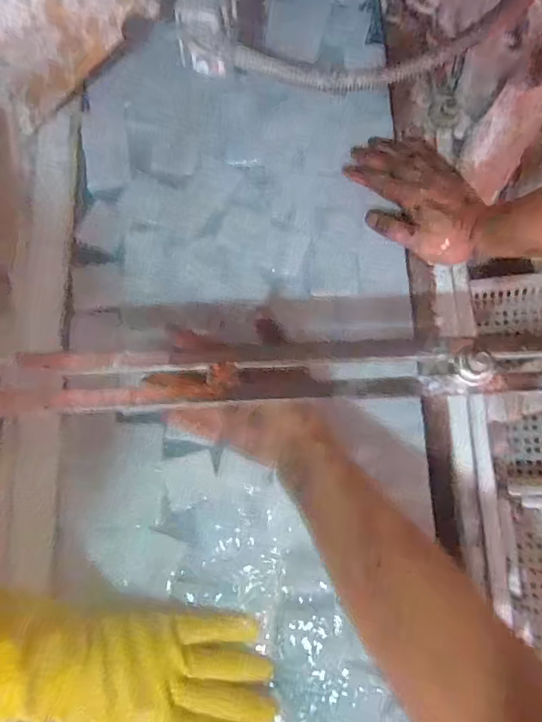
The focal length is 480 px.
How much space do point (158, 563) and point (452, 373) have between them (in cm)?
32.3

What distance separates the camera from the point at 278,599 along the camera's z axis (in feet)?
1.499

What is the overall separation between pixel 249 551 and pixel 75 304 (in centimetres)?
30.4

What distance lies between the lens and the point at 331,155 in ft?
1.746

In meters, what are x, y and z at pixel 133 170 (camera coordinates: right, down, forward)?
(-0.148, -0.213, 0.556)

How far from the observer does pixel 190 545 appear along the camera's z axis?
47.4 cm

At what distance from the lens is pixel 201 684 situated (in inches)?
16.83

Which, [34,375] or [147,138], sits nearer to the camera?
[34,375]

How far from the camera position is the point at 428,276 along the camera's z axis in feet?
1.636

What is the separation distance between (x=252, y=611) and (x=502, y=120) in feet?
2.631

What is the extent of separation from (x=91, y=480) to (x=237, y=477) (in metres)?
0.139

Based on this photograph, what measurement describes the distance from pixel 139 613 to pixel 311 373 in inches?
10.35

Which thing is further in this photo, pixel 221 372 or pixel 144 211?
pixel 144 211

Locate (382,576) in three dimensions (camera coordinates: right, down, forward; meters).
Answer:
(0.077, 0.144, 0.317)

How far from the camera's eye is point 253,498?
1.578ft

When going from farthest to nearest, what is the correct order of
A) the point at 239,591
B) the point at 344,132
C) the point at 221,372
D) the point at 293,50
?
the point at 293,50 > the point at 344,132 > the point at 239,591 > the point at 221,372

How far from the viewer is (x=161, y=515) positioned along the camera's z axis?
1.574 feet

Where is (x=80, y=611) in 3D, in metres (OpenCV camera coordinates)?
(-0.153, 0.207, 0.419)

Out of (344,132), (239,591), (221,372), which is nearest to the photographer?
(221,372)

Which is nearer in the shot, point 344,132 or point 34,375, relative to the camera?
point 34,375

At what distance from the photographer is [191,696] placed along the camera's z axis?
1.387 feet

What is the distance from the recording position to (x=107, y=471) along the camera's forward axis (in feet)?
1.596

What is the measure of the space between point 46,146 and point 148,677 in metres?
0.545
